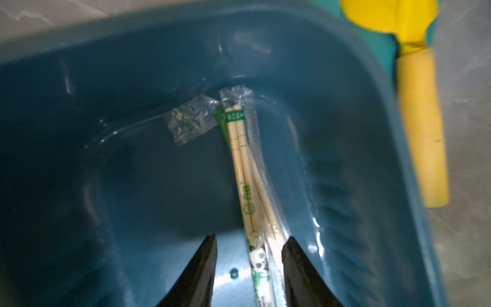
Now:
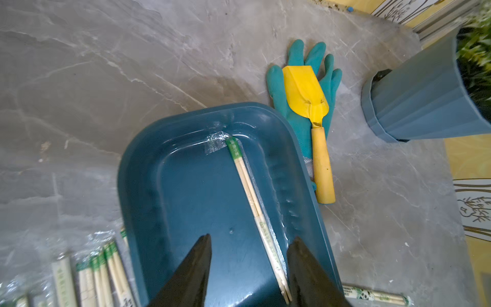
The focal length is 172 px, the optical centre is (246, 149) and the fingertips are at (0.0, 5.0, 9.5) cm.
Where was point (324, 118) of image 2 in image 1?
[429, 29]
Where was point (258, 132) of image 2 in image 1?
[283, 88]
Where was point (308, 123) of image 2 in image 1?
[391, 46]
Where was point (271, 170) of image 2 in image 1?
[311, 168]
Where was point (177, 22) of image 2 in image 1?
out of view
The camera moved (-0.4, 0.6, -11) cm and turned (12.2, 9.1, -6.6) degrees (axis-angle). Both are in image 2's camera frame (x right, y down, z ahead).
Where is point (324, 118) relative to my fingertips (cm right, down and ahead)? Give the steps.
Same point in image 1: (429, 29)
Lens distortion: small
Corrected for the turn = (429, 29) rotated by (-12.2, -9.1, 6.6) degrees = (373, 103)
Shift in x = 373 - 324 = 49 px
Pixels from centre = 373 - 246 = 127 px
Depth = (focal length * move right - pixels from centre * move ahead) / shift = (172 * (-0.4) - 127 * (-11)) / 49 = (-68.8 - (-1397)) / 49 = 1328.2 / 49 = 27.1 cm
Right of the camera ~ 12.3 cm
Down from the camera ~ -4.6 cm
Offset = (right, down, depth) - fingertips = (12.3, -4.6, 27.1) - (0.0, 5.0, 9.5) = (12.3, -9.6, 17.6) cm
Between the fingers? no
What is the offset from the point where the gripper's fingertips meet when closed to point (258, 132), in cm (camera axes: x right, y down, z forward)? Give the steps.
Same point in image 1: (283, 88)
Lens distortion: small, but non-square pixels can throw off triangulation
Depth by eye ~ 21.5 cm
Right of the camera = (x - centre x) * depth / focal length = (258 - 246) * 21.5 / 172 = 1.5 cm
Down from the camera = (y - centre y) * depth / focal length = (132 - 149) * 21.5 / 172 = -2.1 cm
Offset = (right, down, depth) - fingertips = (1.5, -2.1, 21.5) - (0.0, 5.0, 9.5) = (1.5, -7.1, 12.0) cm
Between the fingers? no
